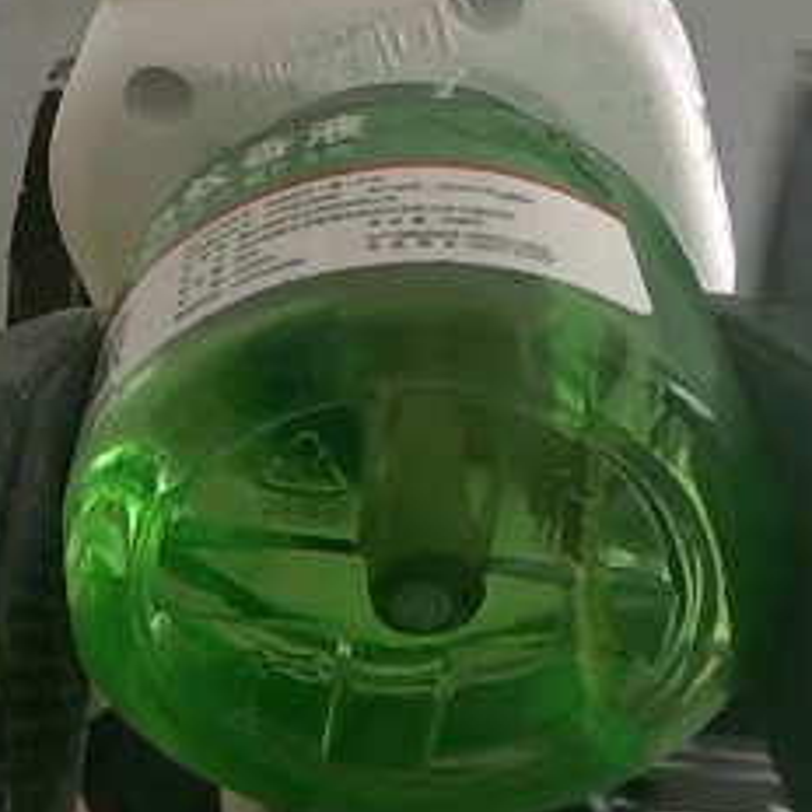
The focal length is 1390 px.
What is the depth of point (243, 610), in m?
0.081
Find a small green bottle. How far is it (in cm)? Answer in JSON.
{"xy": [418, 537], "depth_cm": 7.9}
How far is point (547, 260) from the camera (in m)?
0.076
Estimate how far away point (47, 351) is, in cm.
8.9
